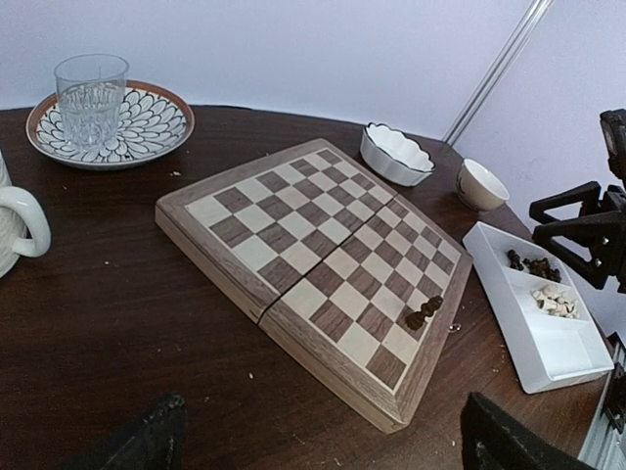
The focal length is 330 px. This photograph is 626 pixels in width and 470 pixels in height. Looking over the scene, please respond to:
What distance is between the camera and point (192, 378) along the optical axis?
0.210 m

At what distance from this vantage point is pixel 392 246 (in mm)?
368

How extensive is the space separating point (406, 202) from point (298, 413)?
1.057 feet

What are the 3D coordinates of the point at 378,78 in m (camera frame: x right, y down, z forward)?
(0.117, -0.348, 0.625)

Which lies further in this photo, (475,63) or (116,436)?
(475,63)

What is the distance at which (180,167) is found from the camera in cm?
35.0

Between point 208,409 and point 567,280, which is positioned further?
point 567,280

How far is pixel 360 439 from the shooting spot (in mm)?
226

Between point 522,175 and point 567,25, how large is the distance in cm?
43.8

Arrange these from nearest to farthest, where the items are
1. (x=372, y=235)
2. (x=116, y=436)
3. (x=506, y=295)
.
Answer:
(x=116, y=436) < (x=372, y=235) < (x=506, y=295)

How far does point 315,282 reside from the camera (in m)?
0.285

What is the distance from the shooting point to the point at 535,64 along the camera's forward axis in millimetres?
654

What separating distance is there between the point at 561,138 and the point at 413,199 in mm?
502

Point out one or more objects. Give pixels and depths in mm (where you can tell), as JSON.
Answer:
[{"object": "table", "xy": [127, 323], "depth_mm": 214}, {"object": "plate", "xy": [156, 127], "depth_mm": 365}, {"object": "board", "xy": [313, 264], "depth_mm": 297}, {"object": "tray", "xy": [548, 357]}, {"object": "cup", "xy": [481, 183]}, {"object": "bowl", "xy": [396, 152]}]

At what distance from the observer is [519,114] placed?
724 millimetres

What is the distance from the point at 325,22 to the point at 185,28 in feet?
0.768

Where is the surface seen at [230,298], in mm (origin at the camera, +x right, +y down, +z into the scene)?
(-77, 44, 266)

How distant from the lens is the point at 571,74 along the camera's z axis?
58.3cm
